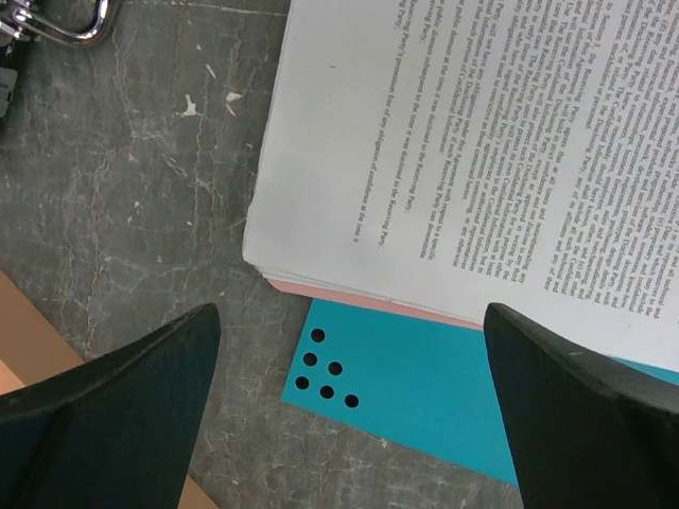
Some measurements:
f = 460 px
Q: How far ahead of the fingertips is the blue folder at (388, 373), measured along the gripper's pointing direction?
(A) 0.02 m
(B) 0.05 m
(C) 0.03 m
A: (C) 0.03 m
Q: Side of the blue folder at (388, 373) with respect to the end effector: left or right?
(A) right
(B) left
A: (A) right
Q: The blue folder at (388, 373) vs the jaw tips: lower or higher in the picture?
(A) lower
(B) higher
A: (A) lower
